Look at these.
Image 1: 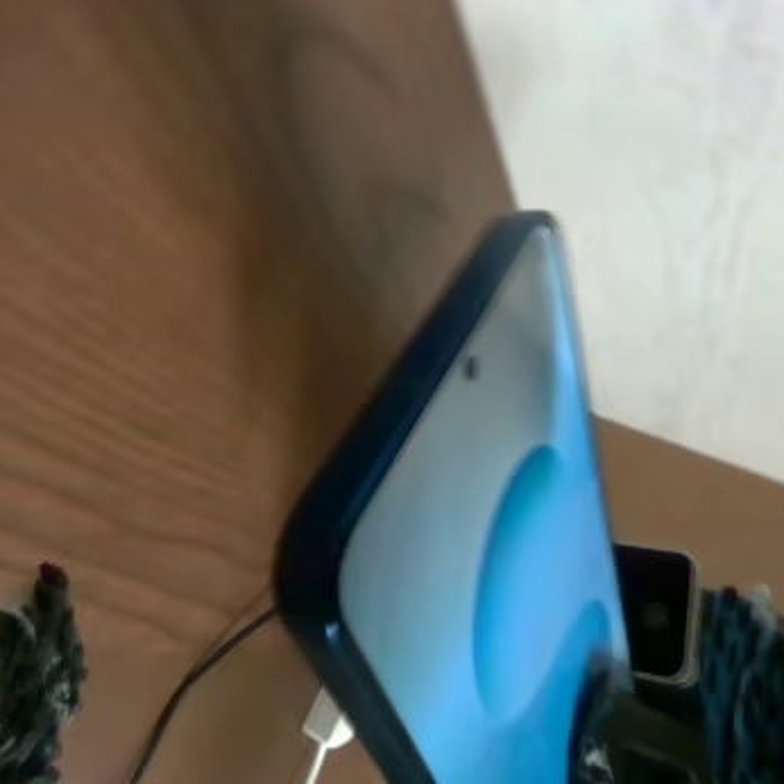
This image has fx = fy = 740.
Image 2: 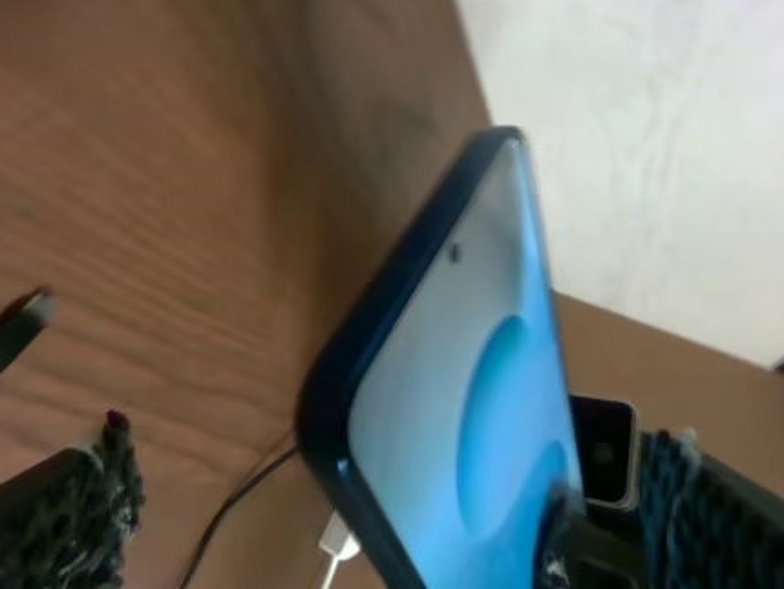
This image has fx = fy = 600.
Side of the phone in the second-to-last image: right.
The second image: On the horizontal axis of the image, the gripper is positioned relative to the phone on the left.
